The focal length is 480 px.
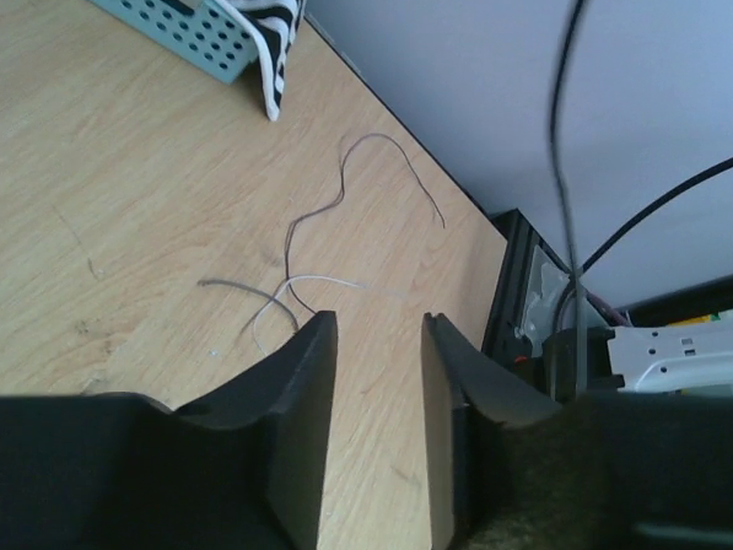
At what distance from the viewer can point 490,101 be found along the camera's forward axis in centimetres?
64.9

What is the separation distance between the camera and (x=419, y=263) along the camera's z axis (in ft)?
1.856

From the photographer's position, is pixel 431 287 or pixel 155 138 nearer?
pixel 155 138

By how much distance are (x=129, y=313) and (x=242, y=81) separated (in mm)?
266

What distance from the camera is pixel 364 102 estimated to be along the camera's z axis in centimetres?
60.3

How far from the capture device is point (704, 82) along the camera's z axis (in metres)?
0.542

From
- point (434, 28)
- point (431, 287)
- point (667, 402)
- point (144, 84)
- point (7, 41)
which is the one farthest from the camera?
point (434, 28)

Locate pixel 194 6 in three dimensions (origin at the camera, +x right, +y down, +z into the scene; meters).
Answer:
(-0.138, -0.215, 0.381)

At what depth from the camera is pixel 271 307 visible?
0.419 m

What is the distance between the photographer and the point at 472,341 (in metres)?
0.579

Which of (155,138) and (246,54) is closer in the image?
(155,138)

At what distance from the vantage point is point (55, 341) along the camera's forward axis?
308 mm

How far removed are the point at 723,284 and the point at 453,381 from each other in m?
0.829

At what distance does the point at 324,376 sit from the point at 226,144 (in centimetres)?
37.1

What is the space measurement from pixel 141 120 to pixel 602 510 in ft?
1.445

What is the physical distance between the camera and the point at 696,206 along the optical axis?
2.148 feet

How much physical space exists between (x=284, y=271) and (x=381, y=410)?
6.27 inches

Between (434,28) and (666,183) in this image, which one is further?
(666,183)

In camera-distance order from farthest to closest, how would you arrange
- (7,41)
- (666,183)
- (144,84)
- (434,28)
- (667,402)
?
(666,183)
(434,28)
(144,84)
(7,41)
(667,402)

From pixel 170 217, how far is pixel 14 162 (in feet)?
0.347

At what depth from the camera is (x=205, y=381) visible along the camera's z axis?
0.361 m

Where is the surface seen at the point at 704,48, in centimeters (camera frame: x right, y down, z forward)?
(37.6, -25.2, 51.9)

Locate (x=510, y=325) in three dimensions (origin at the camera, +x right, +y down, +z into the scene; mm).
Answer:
(188, 66, 624)
